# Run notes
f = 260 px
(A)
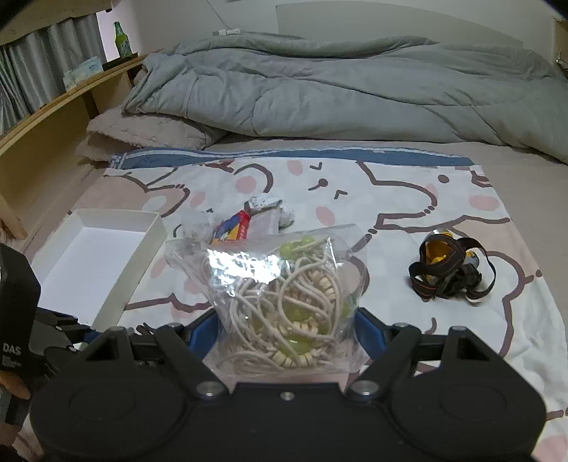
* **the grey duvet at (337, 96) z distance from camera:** 60.7 cm
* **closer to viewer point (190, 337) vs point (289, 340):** Point (190, 337)
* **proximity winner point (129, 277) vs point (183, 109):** Point (129, 277)
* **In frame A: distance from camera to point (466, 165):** 48.5 cm
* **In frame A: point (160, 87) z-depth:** 57.8 cm
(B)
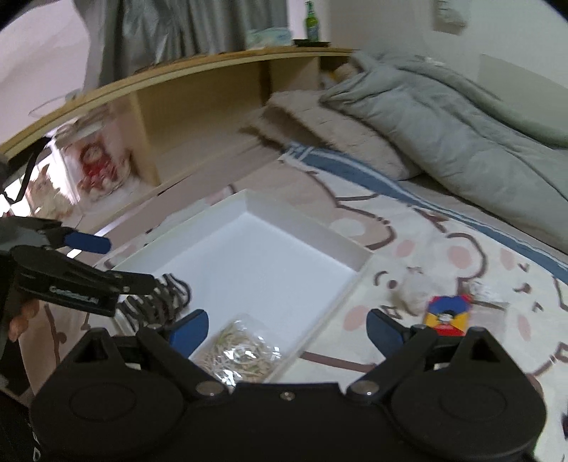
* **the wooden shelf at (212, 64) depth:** 54.5 cm
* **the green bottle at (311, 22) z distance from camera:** 89.8 cm
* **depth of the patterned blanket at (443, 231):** 44.1 cm
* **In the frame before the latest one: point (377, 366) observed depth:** 6.5 cm
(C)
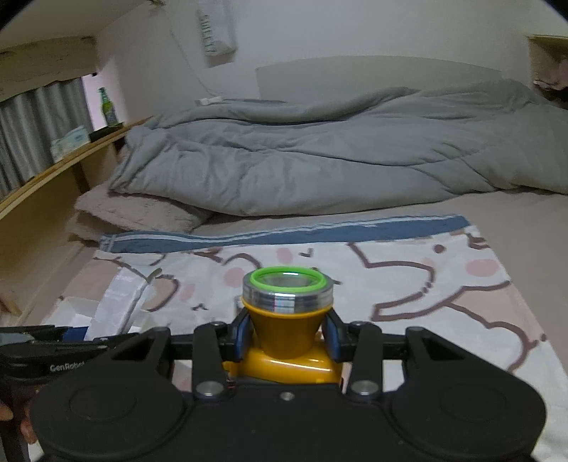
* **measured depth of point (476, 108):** 68.5 cm
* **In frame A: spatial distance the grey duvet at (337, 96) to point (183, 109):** 41.9 cm
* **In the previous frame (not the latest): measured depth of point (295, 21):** 95.3 cm
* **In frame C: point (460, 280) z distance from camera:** 38.9 cm
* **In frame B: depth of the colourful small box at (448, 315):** 30.4 cm
